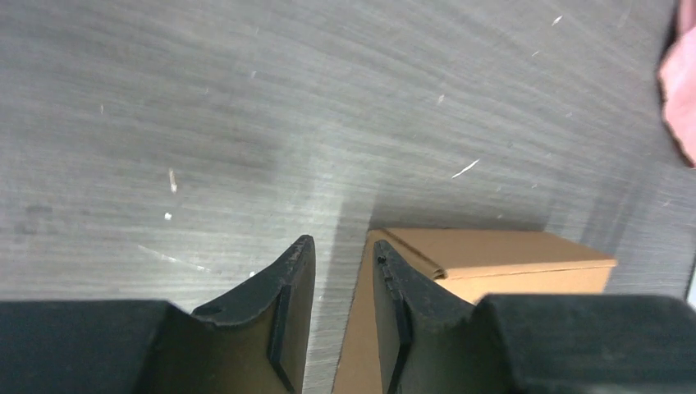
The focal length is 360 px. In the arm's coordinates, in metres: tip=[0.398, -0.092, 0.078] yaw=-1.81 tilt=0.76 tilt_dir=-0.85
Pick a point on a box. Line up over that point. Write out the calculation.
Box: at (477, 262)
Where the gripper would land: (293, 206)
Error right in the picture ≈ 0.087 m
Error up in the picture ≈ -0.030 m
Picture right, in the arm's axes = (cos(yaw), sin(yaw)) = (cos(-1.81), sin(-1.81)) = (-0.237, -0.972)
Picture up, in the arm's axes = (-sin(yaw), cos(yaw)) = (0.972, -0.237)
Move = error right × picture right + error up × picture up = 0.087 × (-0.237, -0.972) + (-0.030) × (0.972, -0.237) = (-0.050, -0.077) m
Goal = tip + move = (0.398, -0.092) + (-0.050, -0.077) = (0.348, -0.169) m
Distance to move = √((-0.050)² + (-0.077)²) = 0.092 m
Lined up before moving (within 0.02 m)? 0.092 ≥ 0.02, so no
